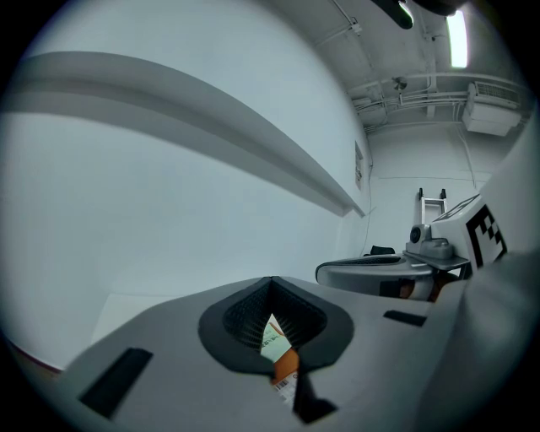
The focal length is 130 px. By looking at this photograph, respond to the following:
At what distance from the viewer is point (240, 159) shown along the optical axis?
54.9 cm

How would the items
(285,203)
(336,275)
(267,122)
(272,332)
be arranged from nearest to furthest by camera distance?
(336,275)
(272,332)
(267,122)
(285,203)

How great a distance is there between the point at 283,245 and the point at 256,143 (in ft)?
1.969

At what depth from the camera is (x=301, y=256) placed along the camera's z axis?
0.918 metres

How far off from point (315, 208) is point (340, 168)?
15.36 inches

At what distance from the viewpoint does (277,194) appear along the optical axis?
713mm

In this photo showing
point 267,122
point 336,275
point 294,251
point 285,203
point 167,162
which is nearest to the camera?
point 336,275

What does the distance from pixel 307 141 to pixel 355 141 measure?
1.269m

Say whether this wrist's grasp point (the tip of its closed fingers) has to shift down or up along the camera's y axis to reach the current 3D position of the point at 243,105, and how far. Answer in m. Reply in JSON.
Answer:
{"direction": "up", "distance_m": 0.446}

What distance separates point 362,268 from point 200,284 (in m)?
0.580

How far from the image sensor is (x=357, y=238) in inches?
68.31

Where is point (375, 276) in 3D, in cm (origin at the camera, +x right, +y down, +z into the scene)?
(7.9, 4.6, 7.5)

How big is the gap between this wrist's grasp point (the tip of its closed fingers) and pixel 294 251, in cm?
78.3

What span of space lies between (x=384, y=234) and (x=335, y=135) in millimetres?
1815

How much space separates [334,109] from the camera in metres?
0.876

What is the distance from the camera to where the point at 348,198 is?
1194mm

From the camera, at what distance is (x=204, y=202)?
46.5cm

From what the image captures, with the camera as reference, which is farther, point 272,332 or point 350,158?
point 350,158

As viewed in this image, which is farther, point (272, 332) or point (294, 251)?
point (294, 251)

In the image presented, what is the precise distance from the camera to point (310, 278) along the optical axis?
3.431 ft

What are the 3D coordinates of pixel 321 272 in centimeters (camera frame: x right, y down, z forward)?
(4.9, 5.3, 11.0)

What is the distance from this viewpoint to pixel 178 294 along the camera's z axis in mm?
395

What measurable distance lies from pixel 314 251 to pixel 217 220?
0.856 m

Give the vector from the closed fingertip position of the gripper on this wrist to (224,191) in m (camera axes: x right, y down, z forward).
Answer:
(-0.203, -0.154, 0.403)

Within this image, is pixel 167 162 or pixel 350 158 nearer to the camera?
pixel 167 162

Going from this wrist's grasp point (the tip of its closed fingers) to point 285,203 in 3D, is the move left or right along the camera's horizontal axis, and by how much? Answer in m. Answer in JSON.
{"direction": "right", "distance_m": 0.085}

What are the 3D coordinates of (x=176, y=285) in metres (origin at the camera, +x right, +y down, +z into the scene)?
(-0.365, 0.274, 0.394)
